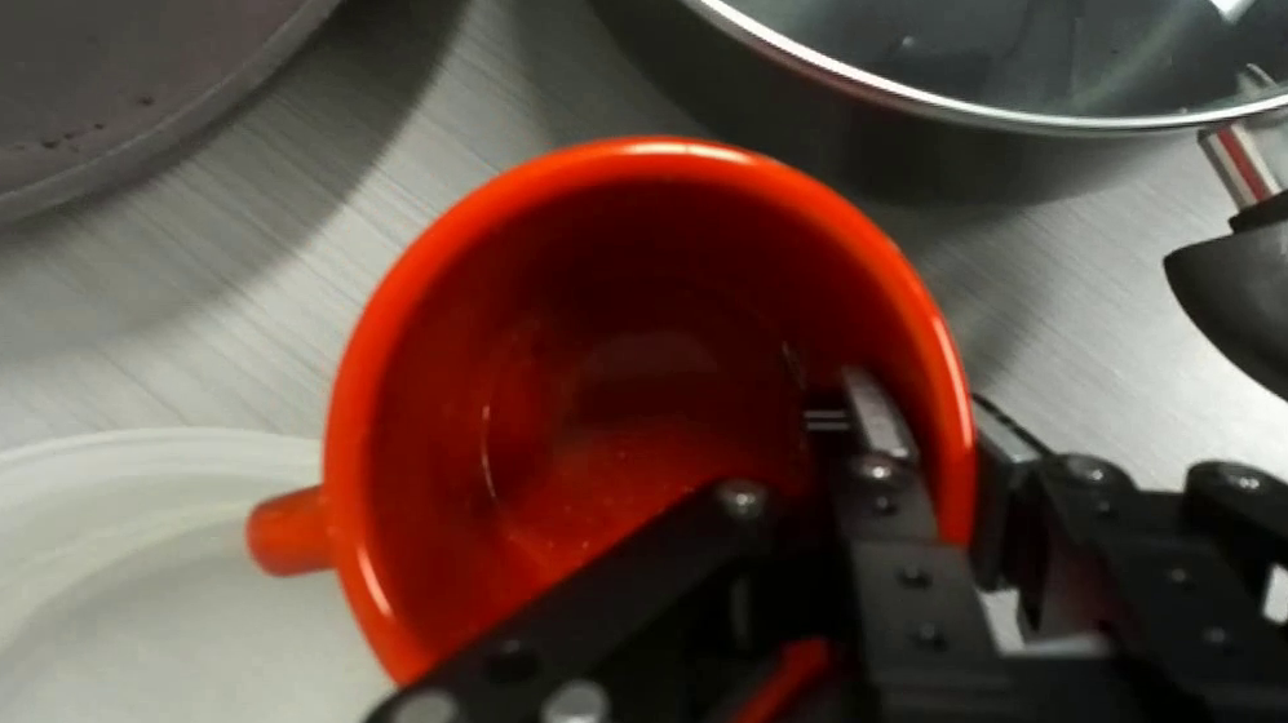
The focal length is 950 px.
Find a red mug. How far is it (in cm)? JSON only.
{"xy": [656, 285], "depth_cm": 20.3}
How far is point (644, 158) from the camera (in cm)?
14.4
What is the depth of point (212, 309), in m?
0.287
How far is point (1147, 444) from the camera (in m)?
0.280
